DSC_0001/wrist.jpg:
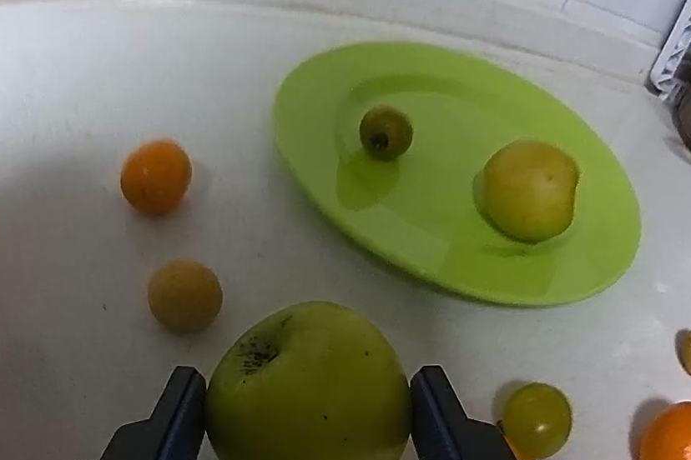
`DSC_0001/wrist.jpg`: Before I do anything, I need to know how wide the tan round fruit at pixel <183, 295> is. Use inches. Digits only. 1.1
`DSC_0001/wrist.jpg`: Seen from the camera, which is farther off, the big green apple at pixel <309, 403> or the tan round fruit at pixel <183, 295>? tan round fruit
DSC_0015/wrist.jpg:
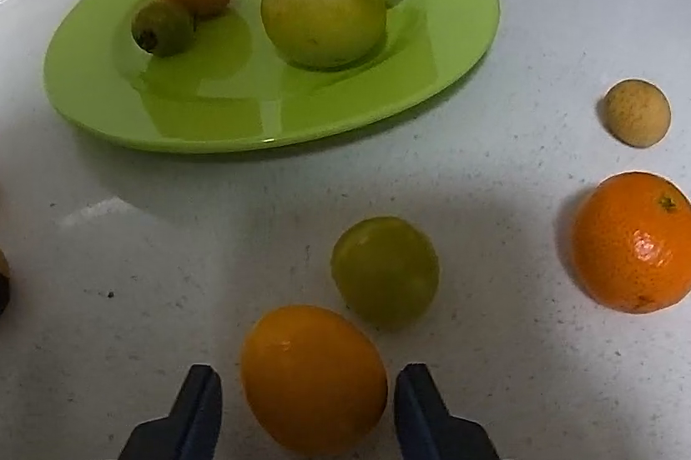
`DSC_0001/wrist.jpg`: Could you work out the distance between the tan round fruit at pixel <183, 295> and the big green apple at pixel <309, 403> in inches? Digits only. 3.7
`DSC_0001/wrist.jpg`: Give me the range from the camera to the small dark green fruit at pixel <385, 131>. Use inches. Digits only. 10.2
